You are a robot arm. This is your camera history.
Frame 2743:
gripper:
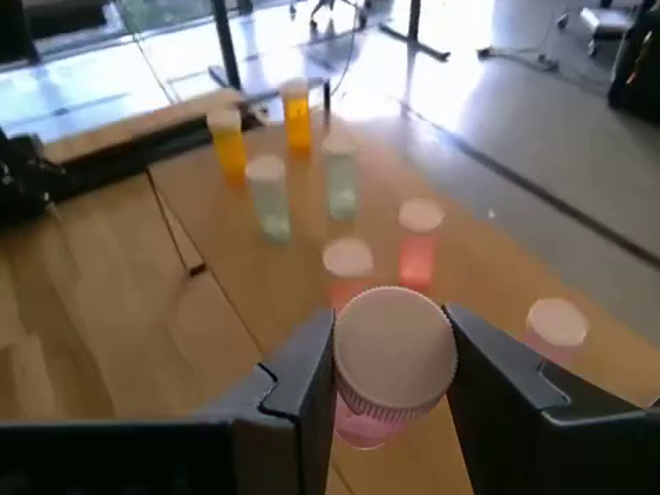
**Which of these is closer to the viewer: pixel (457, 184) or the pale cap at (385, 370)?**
the pale cap at (385, 370)

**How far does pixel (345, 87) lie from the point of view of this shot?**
about 269.2 centimeters

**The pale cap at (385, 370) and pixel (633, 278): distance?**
about 181.1 centimeters

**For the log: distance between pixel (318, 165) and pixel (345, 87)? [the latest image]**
about 245.1 centimeters

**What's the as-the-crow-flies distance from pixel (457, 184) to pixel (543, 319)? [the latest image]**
about 185.9 centimeters

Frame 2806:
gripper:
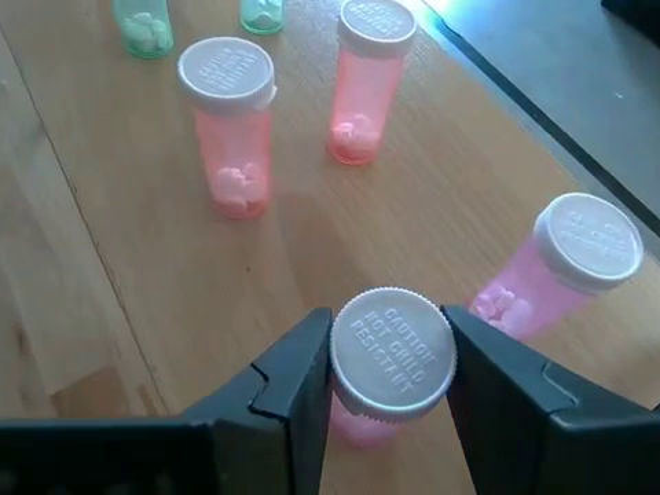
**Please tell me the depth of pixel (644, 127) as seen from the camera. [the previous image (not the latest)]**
about 225.5 centimeters

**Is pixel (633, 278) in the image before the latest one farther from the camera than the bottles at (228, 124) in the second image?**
yes

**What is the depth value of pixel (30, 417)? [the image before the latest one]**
about 40.9 centimeters

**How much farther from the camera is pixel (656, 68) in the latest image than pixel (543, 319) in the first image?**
178.5 centimeters

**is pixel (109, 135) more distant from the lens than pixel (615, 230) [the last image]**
yes

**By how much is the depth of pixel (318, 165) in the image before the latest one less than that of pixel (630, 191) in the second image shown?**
115.9 centimeters

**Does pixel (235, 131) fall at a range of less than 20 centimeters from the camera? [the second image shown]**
yes

